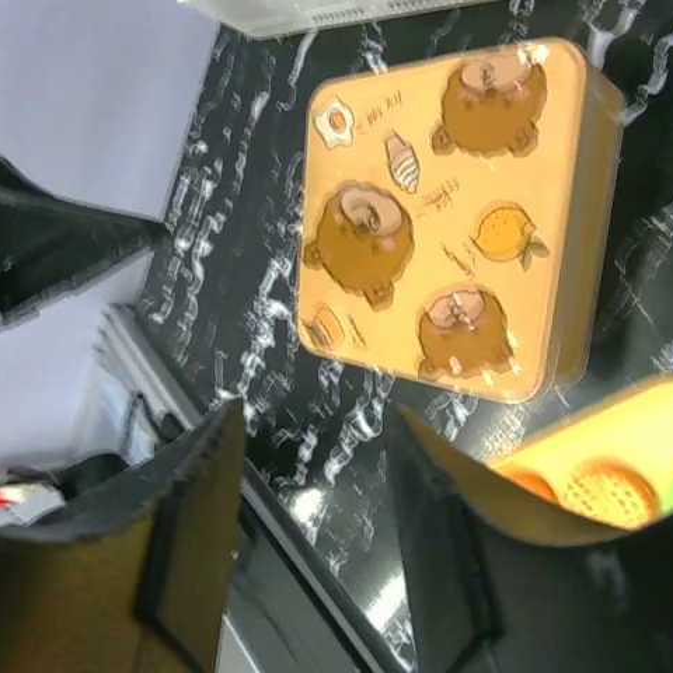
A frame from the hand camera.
Operator: Do you know how far the fingertips are from the lid at (x=440, y=161)? I need it in cm.
Robot: ~20.9 cm
